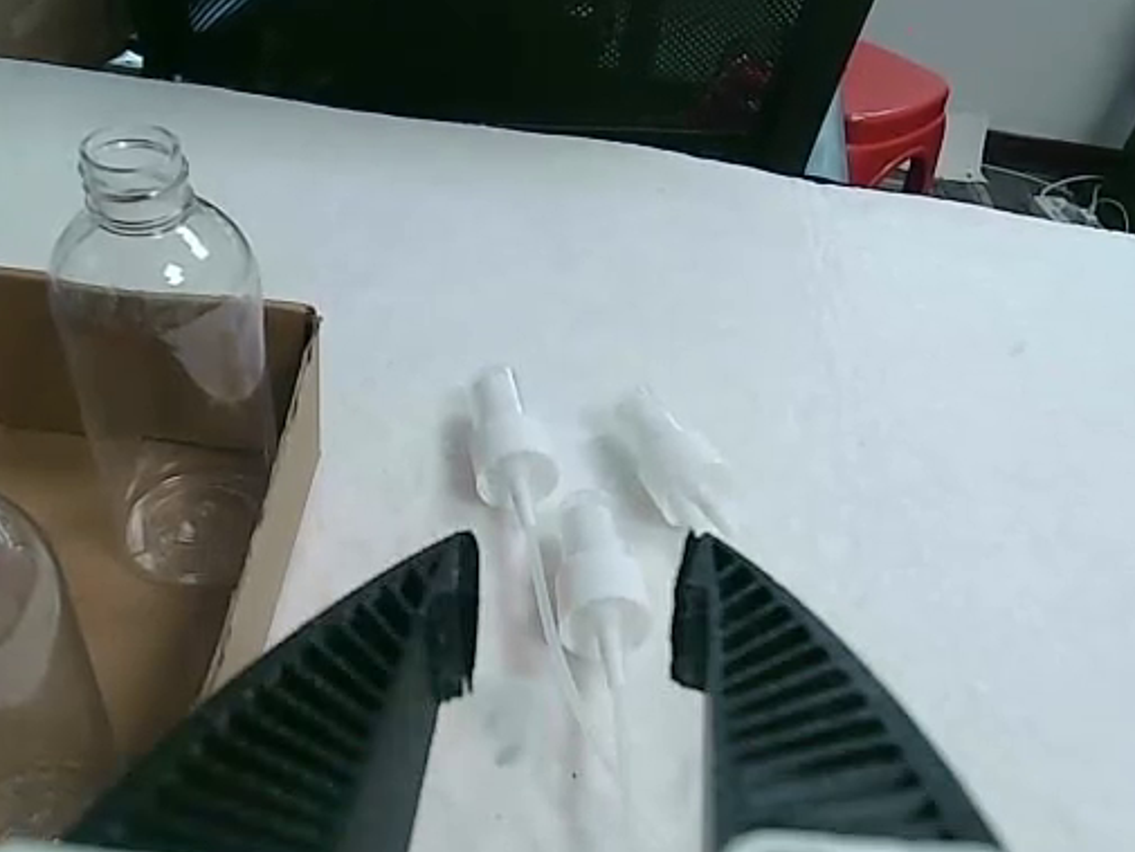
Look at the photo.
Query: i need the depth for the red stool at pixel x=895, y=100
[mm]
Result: That's 978 millimetres.
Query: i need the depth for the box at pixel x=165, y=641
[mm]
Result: That's 247 millimetres.
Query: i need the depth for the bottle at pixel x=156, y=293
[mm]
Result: That's 199 millimetres.
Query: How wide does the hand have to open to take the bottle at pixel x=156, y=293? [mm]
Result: Close to 41 millimetres.
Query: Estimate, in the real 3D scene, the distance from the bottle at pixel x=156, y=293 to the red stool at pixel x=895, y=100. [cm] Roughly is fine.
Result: Just about 94 centimetres.
